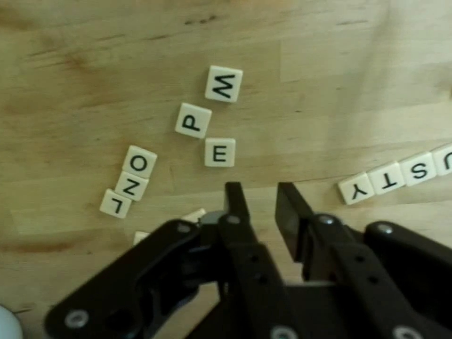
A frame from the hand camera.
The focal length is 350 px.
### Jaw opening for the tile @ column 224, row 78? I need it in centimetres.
1.9 cm.

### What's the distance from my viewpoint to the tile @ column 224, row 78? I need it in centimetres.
19.7 cm.

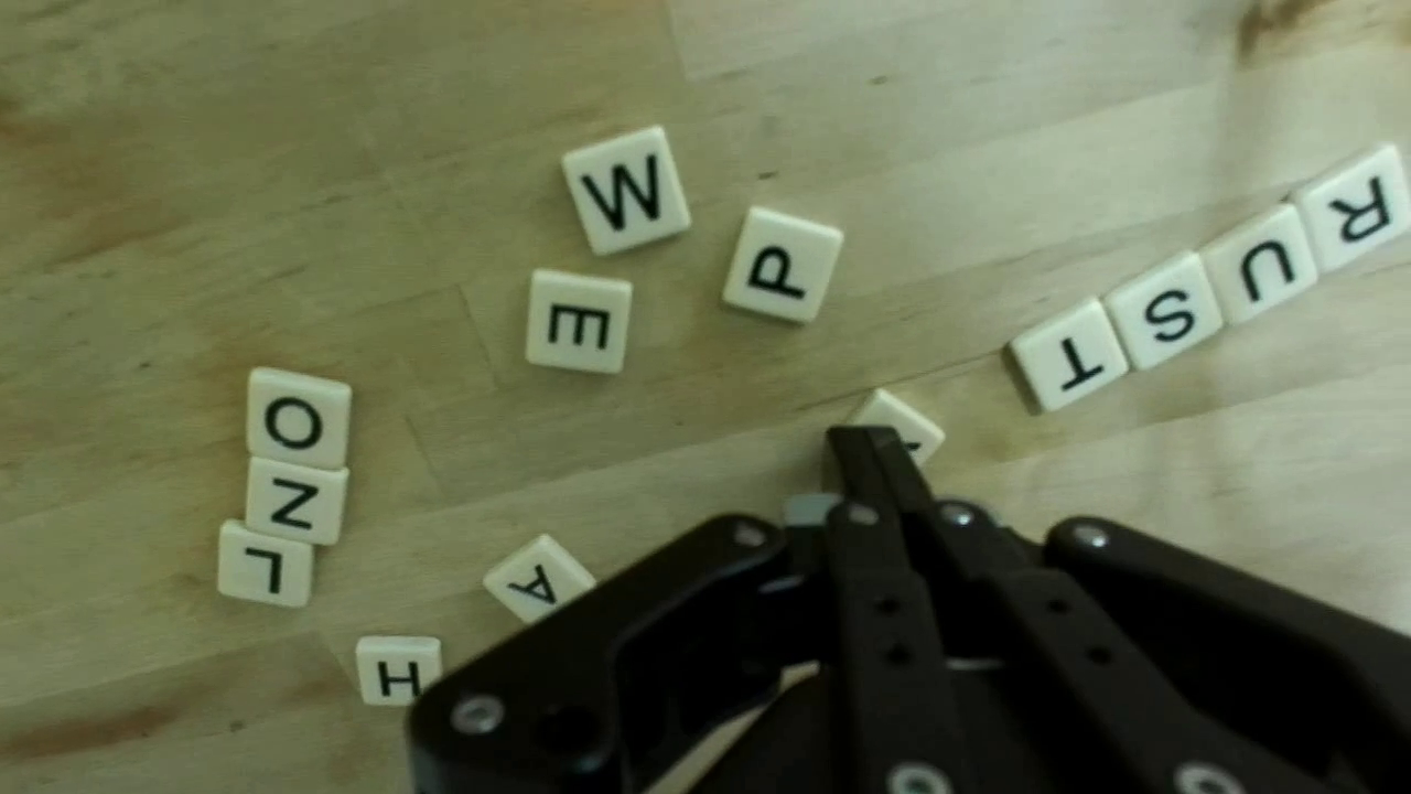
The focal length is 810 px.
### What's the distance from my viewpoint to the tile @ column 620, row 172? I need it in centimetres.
14.1 cm.

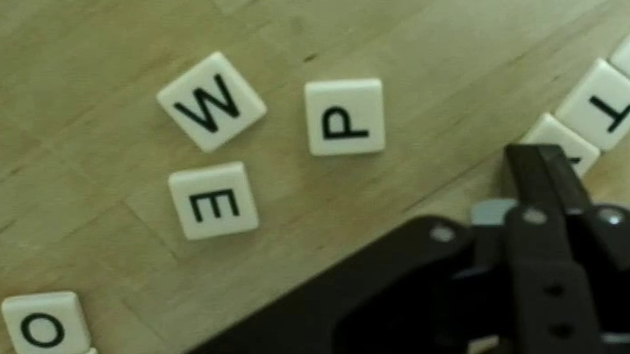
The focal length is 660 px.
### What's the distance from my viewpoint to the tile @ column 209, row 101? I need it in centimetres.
15.5 cm.

